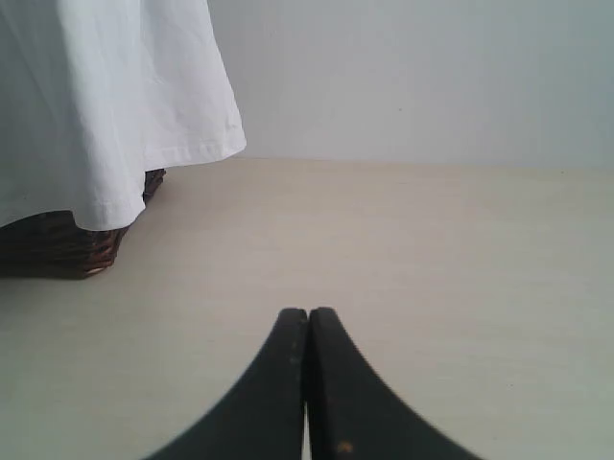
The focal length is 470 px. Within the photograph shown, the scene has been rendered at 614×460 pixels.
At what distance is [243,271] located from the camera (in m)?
0.453

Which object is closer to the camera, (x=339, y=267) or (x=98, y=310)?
(x=98, y=310)

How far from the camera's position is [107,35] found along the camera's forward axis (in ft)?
1.106

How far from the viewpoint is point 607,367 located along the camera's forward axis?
0.366 meters

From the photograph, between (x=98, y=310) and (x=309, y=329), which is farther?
(x=98, y=310)

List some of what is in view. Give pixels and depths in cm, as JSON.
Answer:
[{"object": "white T-shirt", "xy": [106, 106], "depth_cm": 32.9}]

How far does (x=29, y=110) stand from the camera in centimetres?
34.1

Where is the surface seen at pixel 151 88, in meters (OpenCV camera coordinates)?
(-0.141, -0.112, 0.434)

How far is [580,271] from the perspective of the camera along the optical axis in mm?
474

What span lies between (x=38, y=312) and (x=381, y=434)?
403mm

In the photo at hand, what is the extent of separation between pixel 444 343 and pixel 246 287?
177 mm

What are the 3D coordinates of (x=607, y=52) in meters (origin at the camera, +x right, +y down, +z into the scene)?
(0.380, -0.200, 0.600)

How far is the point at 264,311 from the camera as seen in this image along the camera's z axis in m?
0.405

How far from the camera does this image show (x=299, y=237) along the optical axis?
20.06 inches

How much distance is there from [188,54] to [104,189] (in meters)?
0.176

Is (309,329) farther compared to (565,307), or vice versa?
(565,307)

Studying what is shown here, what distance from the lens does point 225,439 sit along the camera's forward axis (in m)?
0.064

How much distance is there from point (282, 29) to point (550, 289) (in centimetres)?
43.0
